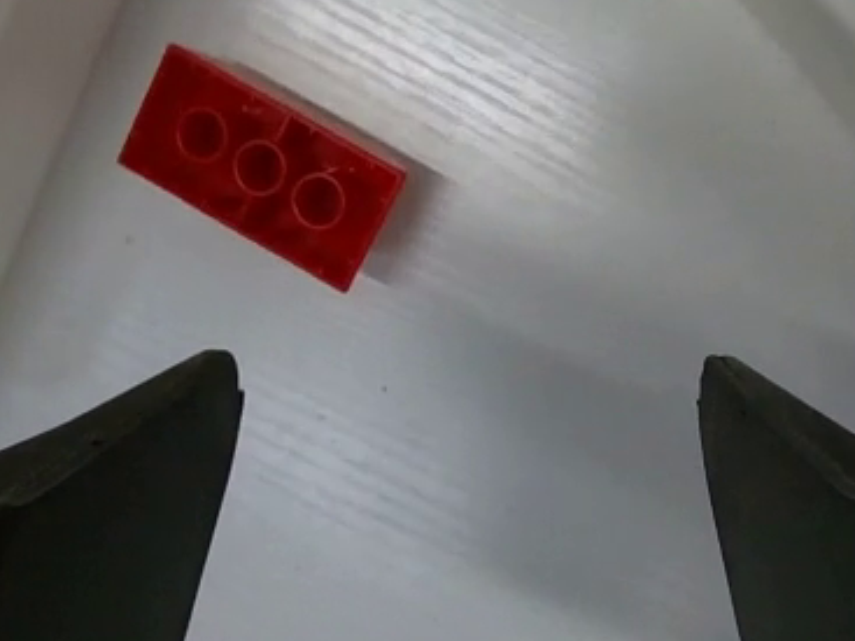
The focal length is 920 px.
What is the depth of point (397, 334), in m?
0.234
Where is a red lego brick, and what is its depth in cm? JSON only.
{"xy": [234, 152], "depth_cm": 21.6}
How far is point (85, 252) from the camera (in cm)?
24.4
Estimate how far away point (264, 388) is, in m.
0.242
